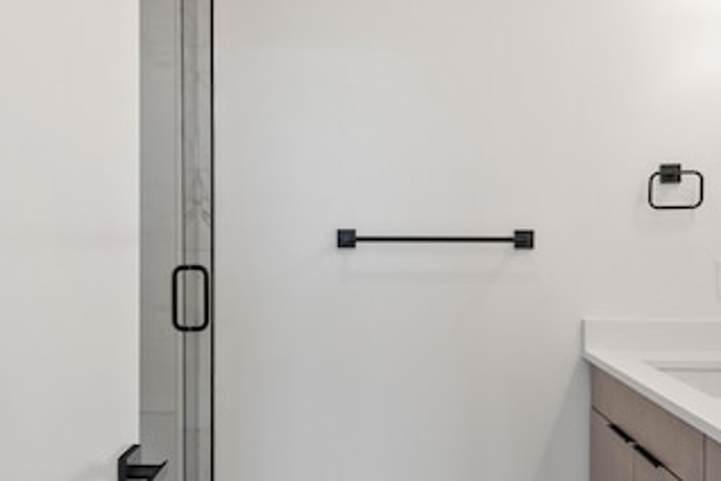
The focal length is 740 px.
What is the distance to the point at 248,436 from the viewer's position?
2.46 m

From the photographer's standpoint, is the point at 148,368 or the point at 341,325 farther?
the point at 341,325

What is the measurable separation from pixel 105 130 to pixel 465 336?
169 cm

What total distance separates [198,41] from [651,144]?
60.2 inches

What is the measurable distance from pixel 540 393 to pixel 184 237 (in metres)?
1.27

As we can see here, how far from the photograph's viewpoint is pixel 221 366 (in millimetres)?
2457

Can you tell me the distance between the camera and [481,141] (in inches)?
95.9

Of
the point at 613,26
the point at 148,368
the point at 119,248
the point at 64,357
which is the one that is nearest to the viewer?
the point at 64,357

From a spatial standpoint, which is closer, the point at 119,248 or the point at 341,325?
the point at 119,248

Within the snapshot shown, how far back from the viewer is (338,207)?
96.2 inches

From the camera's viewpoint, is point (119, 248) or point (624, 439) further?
point (624, 439)

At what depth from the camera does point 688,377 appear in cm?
227

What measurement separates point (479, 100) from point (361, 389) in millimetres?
1032

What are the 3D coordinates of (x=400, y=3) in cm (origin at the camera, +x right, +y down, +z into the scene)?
(13, -78, 243)

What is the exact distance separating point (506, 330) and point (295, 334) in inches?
27.6

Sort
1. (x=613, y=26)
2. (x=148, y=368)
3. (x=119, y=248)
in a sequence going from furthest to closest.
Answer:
(x=613, y=26), (x=148, y=368), (x=119, y=248)

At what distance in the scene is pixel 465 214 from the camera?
2438mm

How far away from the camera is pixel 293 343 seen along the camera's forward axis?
2457 millimetres

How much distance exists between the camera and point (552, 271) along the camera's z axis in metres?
2.44

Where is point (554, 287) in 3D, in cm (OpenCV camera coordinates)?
(64, 15, 244)

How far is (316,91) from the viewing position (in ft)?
8.00

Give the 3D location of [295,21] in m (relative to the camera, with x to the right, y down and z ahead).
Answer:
(-0.21, -0.72, 2.44)

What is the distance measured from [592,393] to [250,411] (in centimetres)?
113
